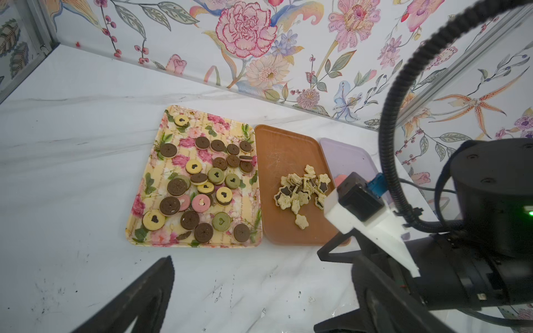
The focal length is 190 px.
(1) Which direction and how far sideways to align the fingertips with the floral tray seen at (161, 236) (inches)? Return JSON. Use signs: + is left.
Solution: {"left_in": 6}
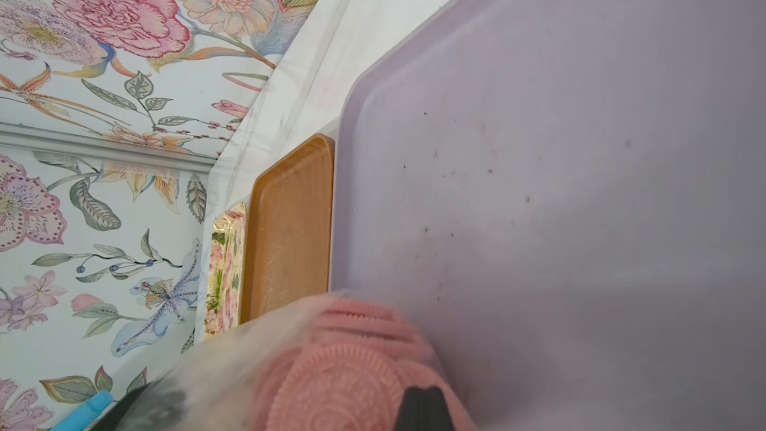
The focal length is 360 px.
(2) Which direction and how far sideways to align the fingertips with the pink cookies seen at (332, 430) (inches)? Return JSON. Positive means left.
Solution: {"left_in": 1}
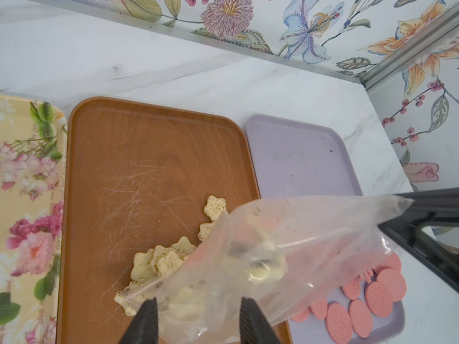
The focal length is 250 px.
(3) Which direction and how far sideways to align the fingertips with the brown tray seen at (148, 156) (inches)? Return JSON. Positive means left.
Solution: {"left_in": 2}
